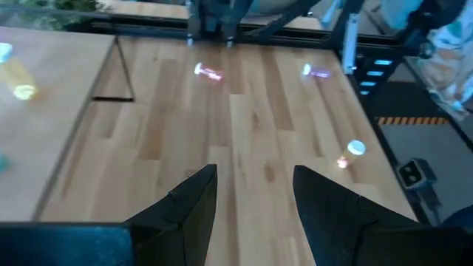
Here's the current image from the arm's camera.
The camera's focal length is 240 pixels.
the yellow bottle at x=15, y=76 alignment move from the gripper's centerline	Left: 10in and up: 1in
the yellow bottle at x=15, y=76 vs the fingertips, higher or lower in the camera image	Higher
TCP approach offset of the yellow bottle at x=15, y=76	7in
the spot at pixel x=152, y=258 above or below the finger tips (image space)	Below
